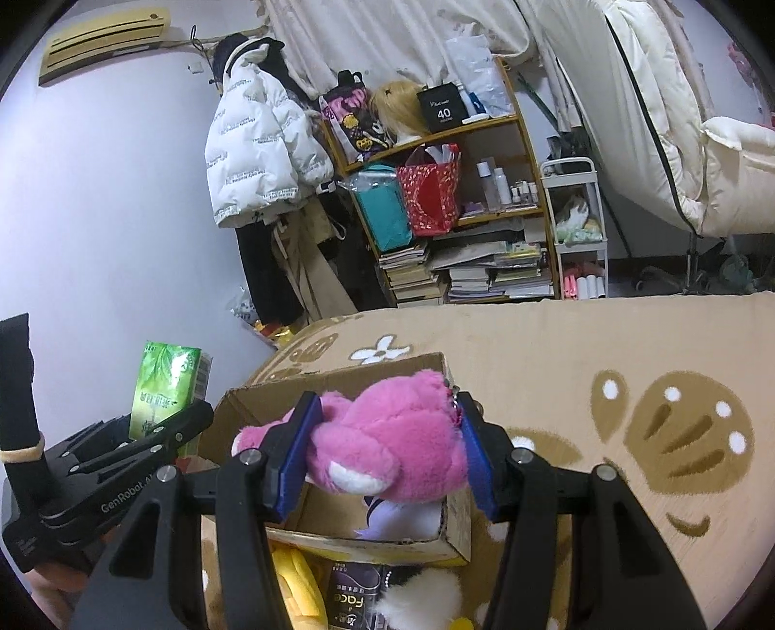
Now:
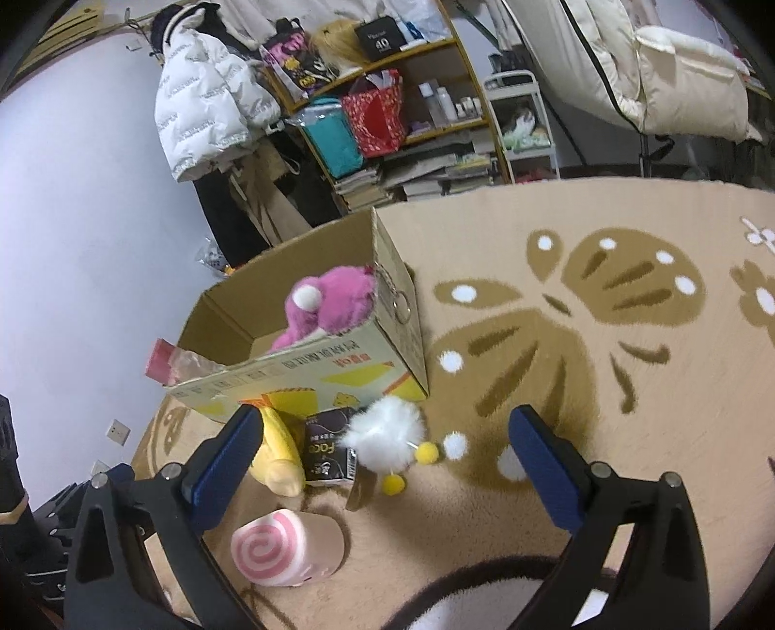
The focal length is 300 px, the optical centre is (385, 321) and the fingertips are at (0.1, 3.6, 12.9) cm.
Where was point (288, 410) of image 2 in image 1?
[315, 553]
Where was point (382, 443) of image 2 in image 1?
[416, 618]
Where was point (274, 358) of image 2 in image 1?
[314, 539]
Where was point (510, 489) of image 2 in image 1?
out of view
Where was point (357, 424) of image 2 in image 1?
[392, 595]
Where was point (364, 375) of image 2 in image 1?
[409, 556]
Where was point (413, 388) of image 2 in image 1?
[456, 561]
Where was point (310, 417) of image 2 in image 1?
[339, 563]
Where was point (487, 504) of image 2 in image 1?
out of view
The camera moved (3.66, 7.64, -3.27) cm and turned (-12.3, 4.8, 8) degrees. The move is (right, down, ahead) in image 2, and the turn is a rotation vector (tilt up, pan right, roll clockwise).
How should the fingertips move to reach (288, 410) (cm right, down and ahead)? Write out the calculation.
Same point in image 1: (315, 553)
Lens distortion: too large to triangulate
Estimated depth ≈ 25.6 cm
Right of the camera ≈ -8.9 cm
Down from the camera ≈ 8.1 cm
Offset = (right, down, depth) − fingertips = (-8.9, 8.1, 25.6) − (0.1, 3.6, 12.9) = (-9.0, 4.5, 12.7) cm
Between the fingers? no
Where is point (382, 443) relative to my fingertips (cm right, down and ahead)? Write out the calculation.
Same point in image 1: (416, 618)
Lens distortion: too large to triangulate
Estimated depth ≈ 19.7 cm
Right of the camera ≈ -0.3 cm
Down from the camera ≈ 8.5 cm
Offset = (right, down, depth) − fingertips = (-0.3, 8.5, 19.7) − (0.1, 3.6, 12.9) = (-0.4, 4.9, 6.8) cm
Between the fingers? no
